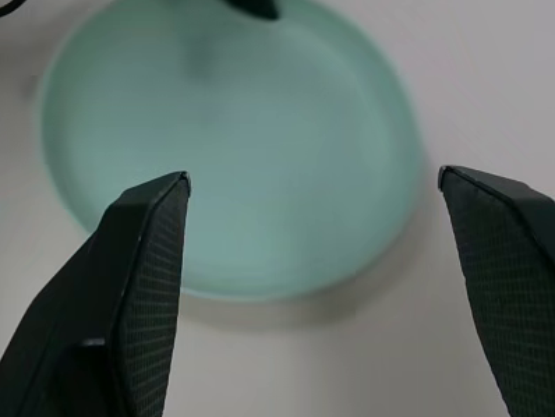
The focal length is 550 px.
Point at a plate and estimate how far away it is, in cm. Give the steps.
Pixel: (240, 144)
Edge pixels: (74, 34), (394, 237)
Apparent size = √((394 − 74)² + (237 − 34)²) = 379 px
Real size ≈ 19.7 cm
Depth = focal length × real size / apparent size = 550 × 19.7 / 379 = 28.6 cm
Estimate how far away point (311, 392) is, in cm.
21.9
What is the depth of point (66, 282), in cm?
6.9
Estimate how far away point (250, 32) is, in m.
0.33
